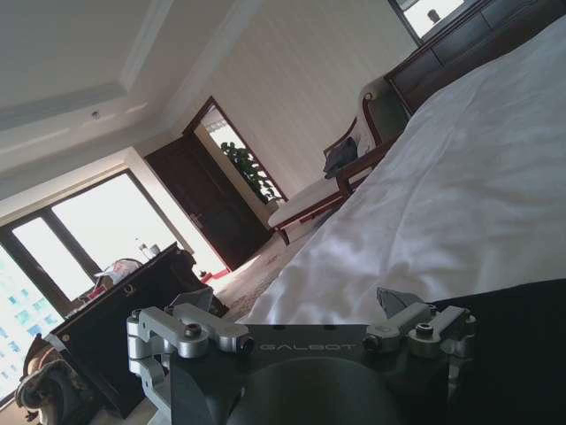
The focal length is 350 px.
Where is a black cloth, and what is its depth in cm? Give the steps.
Pixel: (342, 154)
Edge pixels: (324, 170), (356, 143)
Size in pixels = sqrt((356 - 324)**2 + (170 - 143)**2) = 42 px
Physical size ~ 40.1 cm
Depth = focal length * physical size / size in pixels = 350 * 40.1 / 42 = 334.2 cm
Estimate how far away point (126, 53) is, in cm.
335.4
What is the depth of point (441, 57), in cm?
254.0
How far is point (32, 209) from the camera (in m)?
4.205
